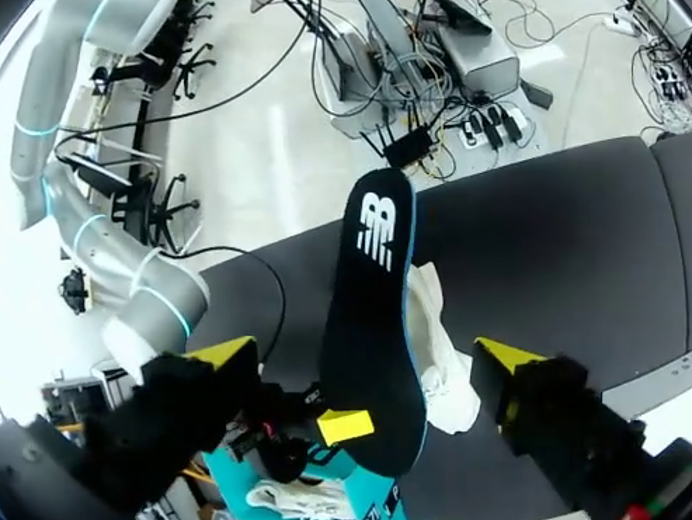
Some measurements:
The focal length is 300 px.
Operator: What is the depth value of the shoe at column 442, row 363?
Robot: About 34.4 cm.
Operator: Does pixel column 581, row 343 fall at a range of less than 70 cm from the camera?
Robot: yes
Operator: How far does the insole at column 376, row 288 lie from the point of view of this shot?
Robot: It's 21.1 cm away.
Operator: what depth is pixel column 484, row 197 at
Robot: Depth: 40.7 cm.
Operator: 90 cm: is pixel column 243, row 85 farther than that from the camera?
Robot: yes
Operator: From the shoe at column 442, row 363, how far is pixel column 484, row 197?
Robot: Just about 25.0 cm.
